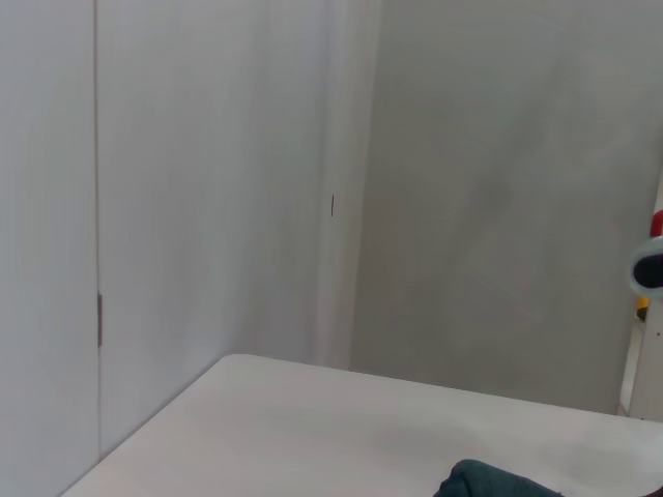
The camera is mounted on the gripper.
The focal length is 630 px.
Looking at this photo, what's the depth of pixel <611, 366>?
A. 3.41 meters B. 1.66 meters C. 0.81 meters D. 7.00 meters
B

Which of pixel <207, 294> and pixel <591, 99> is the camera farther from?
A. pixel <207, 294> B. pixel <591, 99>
B

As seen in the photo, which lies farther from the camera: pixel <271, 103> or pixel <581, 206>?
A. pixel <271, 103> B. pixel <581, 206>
B

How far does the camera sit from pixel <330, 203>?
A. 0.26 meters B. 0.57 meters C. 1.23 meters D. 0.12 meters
C

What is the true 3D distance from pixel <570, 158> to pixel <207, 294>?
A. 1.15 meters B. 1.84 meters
A

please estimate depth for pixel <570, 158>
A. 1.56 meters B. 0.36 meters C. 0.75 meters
A

